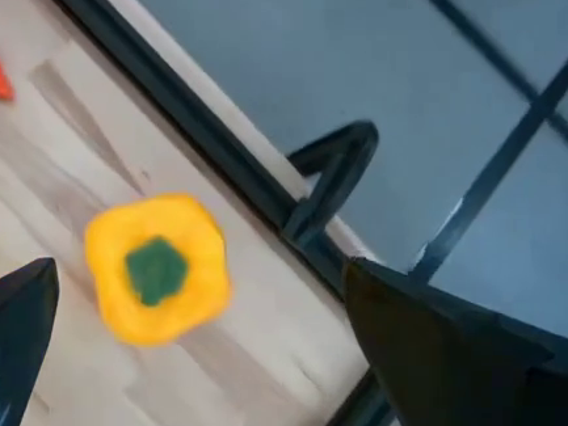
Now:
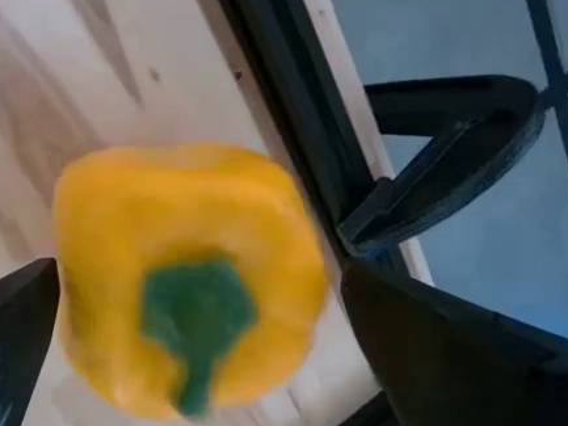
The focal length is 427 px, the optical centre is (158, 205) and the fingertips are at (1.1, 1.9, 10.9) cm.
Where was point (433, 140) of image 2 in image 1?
[325, 170]
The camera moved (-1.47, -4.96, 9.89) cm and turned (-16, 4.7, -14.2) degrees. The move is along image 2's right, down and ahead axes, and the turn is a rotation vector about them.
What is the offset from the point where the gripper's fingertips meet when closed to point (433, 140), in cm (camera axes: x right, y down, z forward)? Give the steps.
Same point in image 1: (325, 170)
Lens distortion: small
Without the rotation = (325, 170) rotated by (16, -4.7, 14.2) degrees = (312, 88)
Shift in x = 312 − 433 = -121 px
Pixels from centre = 312 − 158 = 154 px
Depth = (focal length × move right − pixels from centre × move ahead) ÷ shift = (427 × (-1.47) − 154 × 9.89) ÷ (-121) = (-627.69 − 1523.06) ÷ (-121) = -2150.75 ÷ (-121) = 17.8 cm
Right of the camera = (x − centre x) × depth ÷ focal length = (433 − 158) × 17.8 ÷ 427 = 11.5 cm
Down from the camera = (y − centre y) × depth ÷ focal length = (140 − 205) × 17.8 ÷ 427 = -2.7 cm
From the fingertips = (right, down, depth) − fingertips = (11.5, -2.7, 17.8) − (1.1, 1.9, 10.9) = (10.4, -4.6, 6.9) cm
If I closed now, would that point be between the fingertips? no
